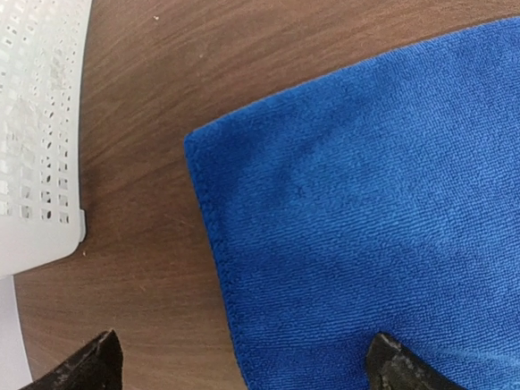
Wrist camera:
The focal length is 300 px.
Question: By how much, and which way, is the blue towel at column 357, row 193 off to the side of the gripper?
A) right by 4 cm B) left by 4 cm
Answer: A) right by 4 cm

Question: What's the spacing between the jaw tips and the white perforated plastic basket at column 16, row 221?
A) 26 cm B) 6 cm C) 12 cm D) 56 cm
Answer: C) 12 cm

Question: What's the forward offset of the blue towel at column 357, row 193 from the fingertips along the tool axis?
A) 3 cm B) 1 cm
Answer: A) 3 cm

